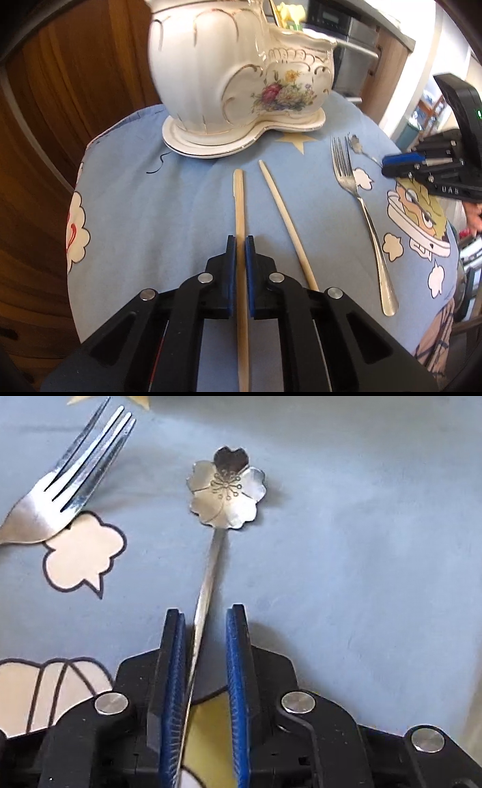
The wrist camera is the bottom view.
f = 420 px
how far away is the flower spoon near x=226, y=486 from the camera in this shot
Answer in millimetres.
146 mm
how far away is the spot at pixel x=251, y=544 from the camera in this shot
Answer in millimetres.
142 mm
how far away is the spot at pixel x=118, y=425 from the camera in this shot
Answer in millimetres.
148 mm
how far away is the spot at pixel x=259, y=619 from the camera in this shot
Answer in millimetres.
134 mm
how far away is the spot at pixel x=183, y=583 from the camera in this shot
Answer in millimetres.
136 mm
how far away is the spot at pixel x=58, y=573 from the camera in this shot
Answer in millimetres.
133 mm
